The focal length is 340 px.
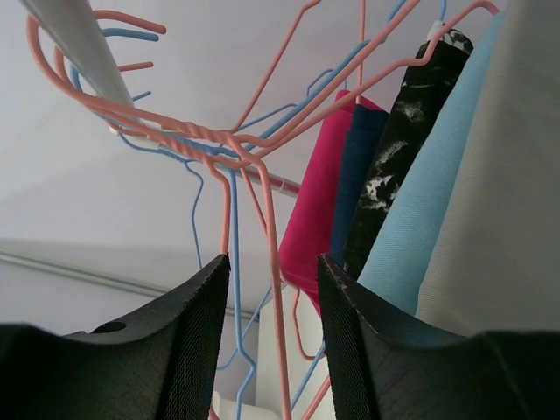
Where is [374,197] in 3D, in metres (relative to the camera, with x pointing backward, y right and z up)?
(-0.255, 0.070, 0.012)

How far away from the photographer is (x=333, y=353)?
10.1cm

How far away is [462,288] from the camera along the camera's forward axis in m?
0.176

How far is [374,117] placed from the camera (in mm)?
314

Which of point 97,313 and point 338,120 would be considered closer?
point 338,120

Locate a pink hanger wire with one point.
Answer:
(267, 227)

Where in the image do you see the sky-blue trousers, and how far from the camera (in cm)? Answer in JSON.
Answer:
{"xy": [429, 236], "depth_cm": 20.6}

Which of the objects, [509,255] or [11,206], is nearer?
[509,255]

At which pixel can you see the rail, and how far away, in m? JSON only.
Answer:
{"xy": [74, 39], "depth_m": 0.136}

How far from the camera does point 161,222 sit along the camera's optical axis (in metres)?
0.814

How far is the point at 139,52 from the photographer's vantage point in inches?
20.59

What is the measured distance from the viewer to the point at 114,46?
518mm

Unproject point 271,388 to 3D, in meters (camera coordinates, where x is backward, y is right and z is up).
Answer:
(-0.866, -0.021, -0.445)

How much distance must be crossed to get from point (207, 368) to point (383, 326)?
0.054m

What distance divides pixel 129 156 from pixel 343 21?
1.499 ft

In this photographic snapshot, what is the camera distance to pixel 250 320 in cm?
111.7

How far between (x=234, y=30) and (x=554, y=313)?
50.4cm

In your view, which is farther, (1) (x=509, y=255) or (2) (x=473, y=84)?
(2) (x=473, y=84)

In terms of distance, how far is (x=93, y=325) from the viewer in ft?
2.999

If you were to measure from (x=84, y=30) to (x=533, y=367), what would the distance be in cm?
16.9
